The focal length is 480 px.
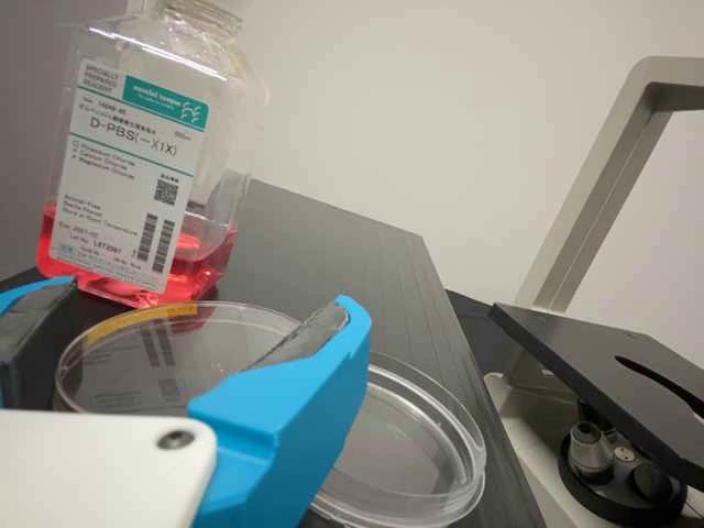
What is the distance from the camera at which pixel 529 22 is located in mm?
674

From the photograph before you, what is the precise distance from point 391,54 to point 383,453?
0.646 metres

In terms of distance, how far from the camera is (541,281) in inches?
11.98

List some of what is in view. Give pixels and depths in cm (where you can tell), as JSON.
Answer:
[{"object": "lid", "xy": [133, 364]}, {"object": "dish", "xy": [429, 441], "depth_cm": 18.6}, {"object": "bottle", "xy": [144, 165], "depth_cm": 20.3}]

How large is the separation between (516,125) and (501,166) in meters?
0.061

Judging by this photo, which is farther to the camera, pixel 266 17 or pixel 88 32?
pixel 266 17

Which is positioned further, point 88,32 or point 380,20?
point 380,20

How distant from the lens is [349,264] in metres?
0.332

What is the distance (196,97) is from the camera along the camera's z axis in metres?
0.198

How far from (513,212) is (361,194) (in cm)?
23.5

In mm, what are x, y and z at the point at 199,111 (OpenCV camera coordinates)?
(-62, -62, 196)

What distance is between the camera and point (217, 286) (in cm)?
24.7

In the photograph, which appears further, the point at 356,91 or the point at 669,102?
the point at 356,91

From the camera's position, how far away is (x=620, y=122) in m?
0.275

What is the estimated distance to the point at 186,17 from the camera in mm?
193

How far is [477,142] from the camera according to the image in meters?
0.715

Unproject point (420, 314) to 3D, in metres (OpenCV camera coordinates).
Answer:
(0.042, 0.032, 0.297)
